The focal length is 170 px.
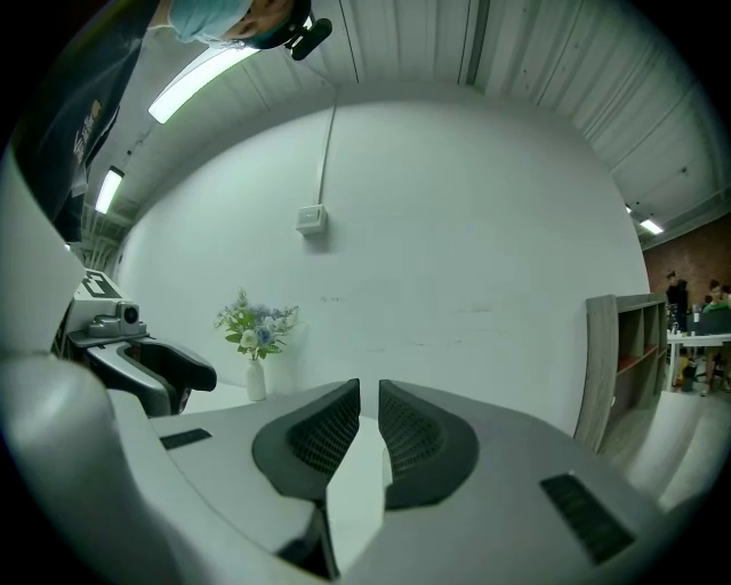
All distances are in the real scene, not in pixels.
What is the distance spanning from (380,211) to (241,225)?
0.636 m

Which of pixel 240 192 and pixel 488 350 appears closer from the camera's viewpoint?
pixel 488 350

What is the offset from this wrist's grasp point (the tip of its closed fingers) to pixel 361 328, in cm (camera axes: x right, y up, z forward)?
(-1.2, -5.6, 41.3)

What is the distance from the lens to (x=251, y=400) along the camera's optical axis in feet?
1.474

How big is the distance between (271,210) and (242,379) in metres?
0.710

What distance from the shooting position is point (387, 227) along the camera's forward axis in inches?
22.07

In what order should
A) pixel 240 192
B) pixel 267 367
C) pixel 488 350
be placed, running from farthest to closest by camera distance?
1. pixel 240 192
2. pixel 267 367
3. pixel 488 350

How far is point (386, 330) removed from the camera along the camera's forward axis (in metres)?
0.508

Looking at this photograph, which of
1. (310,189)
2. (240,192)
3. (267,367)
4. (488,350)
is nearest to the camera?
(488,350)

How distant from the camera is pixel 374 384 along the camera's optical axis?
0.485 metres

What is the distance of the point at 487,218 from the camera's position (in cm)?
52.3

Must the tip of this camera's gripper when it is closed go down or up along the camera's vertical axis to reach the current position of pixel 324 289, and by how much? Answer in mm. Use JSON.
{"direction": "up", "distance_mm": 64}

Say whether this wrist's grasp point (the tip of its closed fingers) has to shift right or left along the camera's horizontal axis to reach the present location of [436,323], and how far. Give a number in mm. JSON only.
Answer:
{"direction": "right", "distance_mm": 215}

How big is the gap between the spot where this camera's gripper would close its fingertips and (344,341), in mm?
429

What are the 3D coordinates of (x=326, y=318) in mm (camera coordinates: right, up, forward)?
(-133, -81, 538)

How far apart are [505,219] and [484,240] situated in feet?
0.476

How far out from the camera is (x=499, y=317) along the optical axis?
469 mm

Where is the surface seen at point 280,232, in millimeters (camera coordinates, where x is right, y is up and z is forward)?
(-345, 240, 619)

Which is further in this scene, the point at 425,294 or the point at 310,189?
the point at 310,189

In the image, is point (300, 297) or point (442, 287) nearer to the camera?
point (442, 287)

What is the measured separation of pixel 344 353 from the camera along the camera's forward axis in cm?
51.3

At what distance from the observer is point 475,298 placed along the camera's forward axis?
488mm

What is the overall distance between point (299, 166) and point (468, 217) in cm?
76.4

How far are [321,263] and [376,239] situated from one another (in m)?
0.202

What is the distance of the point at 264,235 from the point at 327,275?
34.8cm

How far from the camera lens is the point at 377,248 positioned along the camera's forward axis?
1.817ft

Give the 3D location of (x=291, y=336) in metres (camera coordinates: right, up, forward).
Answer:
(-0.255, -0.147, 0.544)
